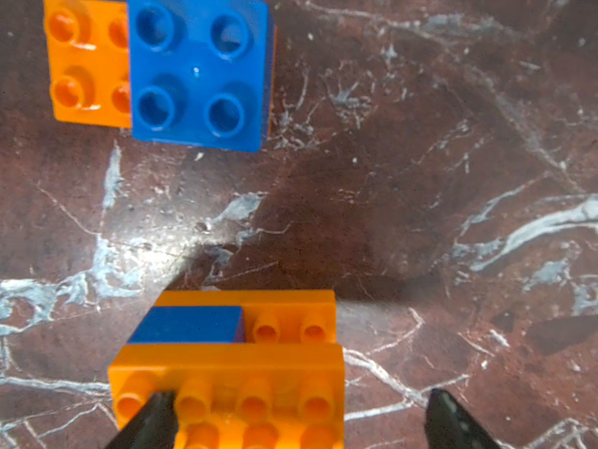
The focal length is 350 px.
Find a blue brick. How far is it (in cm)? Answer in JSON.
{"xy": [200, 39], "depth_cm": 8.0}
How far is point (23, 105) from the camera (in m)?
0.114
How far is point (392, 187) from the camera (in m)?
0.119
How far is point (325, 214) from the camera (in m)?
0.122
